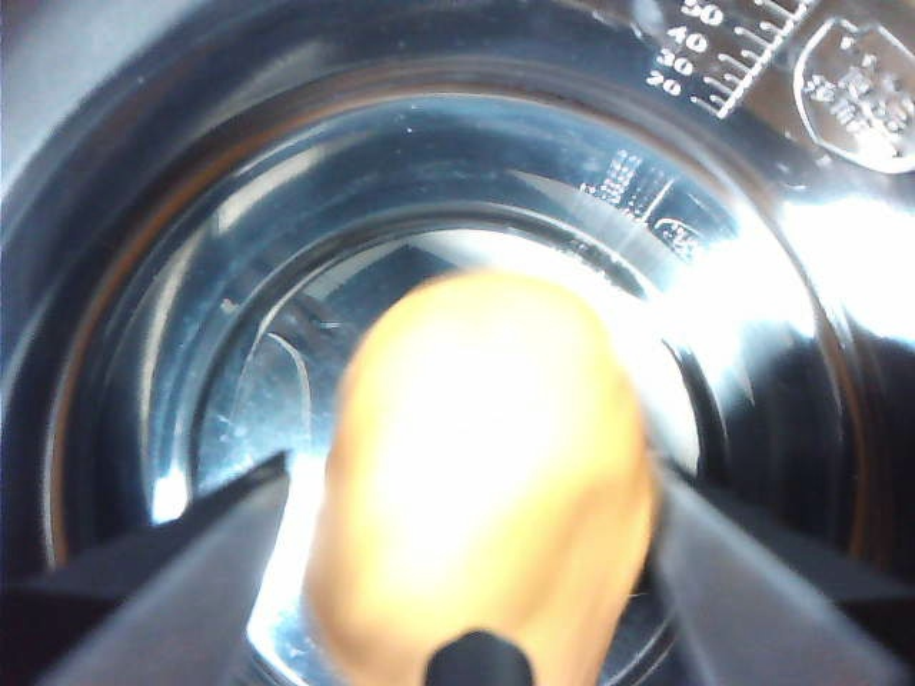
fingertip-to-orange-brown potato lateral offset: 0.3 centimeters right.
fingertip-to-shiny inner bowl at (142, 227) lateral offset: 7.1 centimeters left.
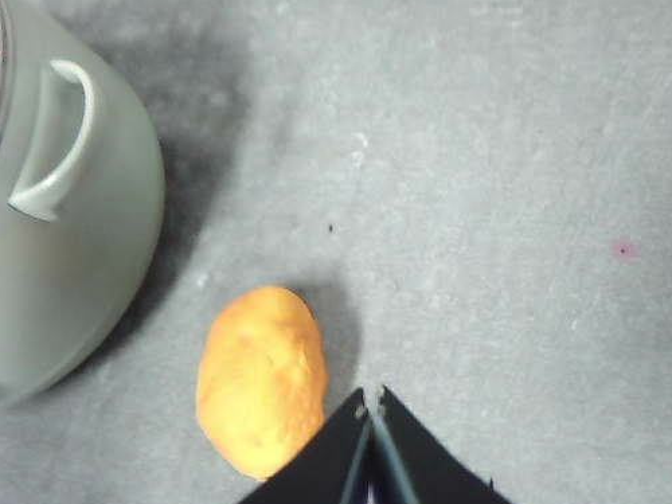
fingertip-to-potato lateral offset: 5.0 centimeters left.
